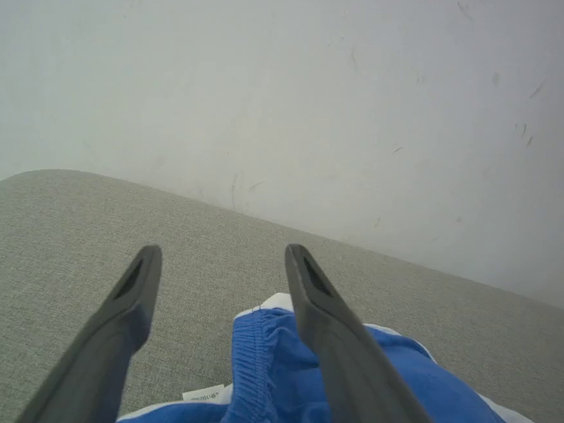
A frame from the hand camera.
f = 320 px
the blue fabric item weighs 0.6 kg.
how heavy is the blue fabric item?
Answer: 0.6 kg
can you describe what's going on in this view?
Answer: a crumpled blue and white piece of fabric lies on a grey-brown textured surface that looks like upholstery. behind it is a pale wall with some scuffs and marks, and two dark gripper fingers reach in from the bottom.
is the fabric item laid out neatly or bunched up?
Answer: it's bunched up and rumpled.
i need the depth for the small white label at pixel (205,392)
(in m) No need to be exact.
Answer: ~0.19 metres.
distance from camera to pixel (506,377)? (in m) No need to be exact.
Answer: ~0.29 metres.
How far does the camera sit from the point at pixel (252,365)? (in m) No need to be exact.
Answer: ~0.16 metres.
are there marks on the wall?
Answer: yes, several scuffs
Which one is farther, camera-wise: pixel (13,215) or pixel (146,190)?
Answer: Pixel (146,190).
